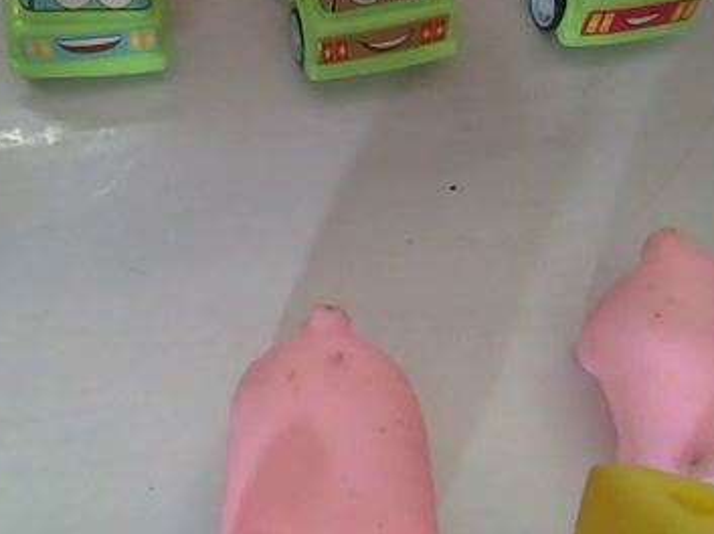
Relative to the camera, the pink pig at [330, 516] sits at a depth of 10.5 cm.
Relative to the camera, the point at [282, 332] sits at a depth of 13.8 cm.
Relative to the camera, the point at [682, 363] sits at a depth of 12.3 cm.
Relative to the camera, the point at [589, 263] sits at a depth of 15.2 cm.
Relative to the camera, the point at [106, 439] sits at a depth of 12.7 cm.
